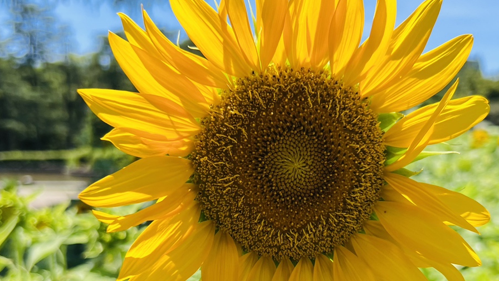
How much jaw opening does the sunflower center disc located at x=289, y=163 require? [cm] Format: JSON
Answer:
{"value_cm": 9}
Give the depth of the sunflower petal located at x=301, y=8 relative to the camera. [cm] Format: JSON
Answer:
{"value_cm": 29}
